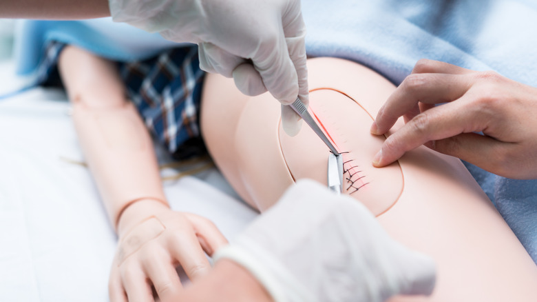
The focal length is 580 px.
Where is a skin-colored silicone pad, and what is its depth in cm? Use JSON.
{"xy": [351, 151], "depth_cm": 47.9}
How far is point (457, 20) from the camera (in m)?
0.553
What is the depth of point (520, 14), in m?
0.540
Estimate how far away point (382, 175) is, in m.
0.462
